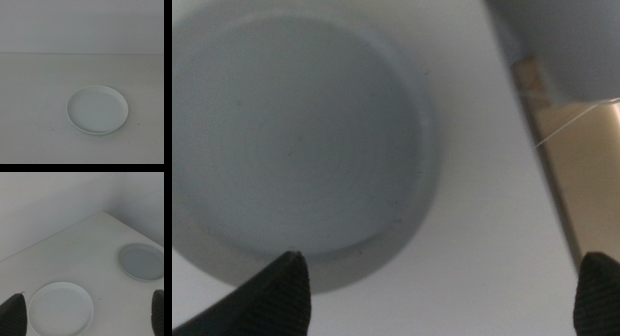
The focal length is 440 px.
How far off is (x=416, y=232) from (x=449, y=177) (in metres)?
0.041

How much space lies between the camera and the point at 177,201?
27.1 centimetres

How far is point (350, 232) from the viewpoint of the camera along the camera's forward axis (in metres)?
0.274

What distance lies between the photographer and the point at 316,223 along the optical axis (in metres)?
0.277

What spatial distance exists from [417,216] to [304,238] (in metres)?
0.073

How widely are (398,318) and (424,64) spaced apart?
0.534ft

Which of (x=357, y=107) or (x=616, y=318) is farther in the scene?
(x=357, y=107)

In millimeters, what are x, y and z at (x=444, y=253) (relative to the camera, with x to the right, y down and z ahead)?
(31, 55, 283)

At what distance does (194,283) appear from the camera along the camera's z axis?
279 millimetres

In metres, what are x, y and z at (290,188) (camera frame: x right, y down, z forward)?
(-0.066, 0.013, 0.275)

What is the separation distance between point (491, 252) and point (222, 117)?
189 mm

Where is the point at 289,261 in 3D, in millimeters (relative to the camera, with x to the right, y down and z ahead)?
(-26, 23, 108)

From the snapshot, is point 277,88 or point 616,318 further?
point 277,88

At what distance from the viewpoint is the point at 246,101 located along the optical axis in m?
0.270

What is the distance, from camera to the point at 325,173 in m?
0.275

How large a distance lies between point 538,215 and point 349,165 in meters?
0.127

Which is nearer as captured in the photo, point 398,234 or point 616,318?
point 616,318

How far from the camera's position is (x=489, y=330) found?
0.288 metres

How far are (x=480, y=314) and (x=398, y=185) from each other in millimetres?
102

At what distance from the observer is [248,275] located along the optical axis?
0.280 metres

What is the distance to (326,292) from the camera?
0.282 m
